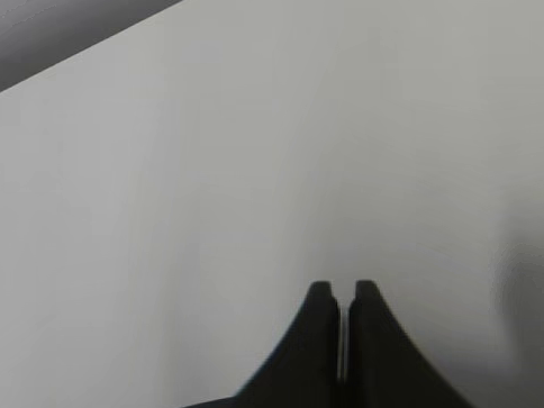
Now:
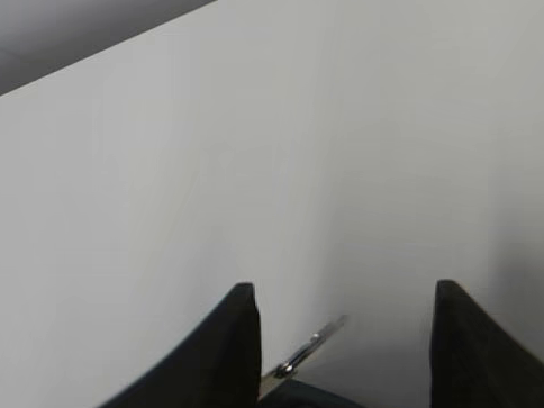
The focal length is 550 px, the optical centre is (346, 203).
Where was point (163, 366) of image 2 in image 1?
on the gripper
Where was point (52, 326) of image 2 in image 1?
[21, 341]
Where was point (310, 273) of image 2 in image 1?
[285, 279]
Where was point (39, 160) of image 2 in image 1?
[5, 166]
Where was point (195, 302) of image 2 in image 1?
[165, 313]
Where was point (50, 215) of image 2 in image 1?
[16, 223]
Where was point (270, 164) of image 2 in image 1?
[240, 163]
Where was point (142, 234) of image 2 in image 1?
[110, 241]
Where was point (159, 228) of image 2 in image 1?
[127, 235]
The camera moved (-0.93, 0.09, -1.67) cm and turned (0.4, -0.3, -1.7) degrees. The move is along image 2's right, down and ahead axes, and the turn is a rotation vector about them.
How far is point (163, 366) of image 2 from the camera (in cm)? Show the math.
Match in image 1: it moves with the camera, so can't triangulate
Depth by eye: about 8.4 cm
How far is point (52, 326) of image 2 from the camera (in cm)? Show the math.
Match in image 1: (21, 341)
Lens distortion: small
Corrected for the turn = (21, 341) rotated by (-0.4, 0.3, 1.7) degrees = (20, 335)
Parallax in x = 20 - 52 = -32 px
Pixels from centre = 20 - 346 = -326 px
Depth = (focal length * move right - pixels from centre * move ahead) / parallax = (550 * (-0.93) - (-326) * (-1.67)) / (-32) = (-511.5 - 544.42) / (-32) = -1055.92 / (-32) = 33.0 cm
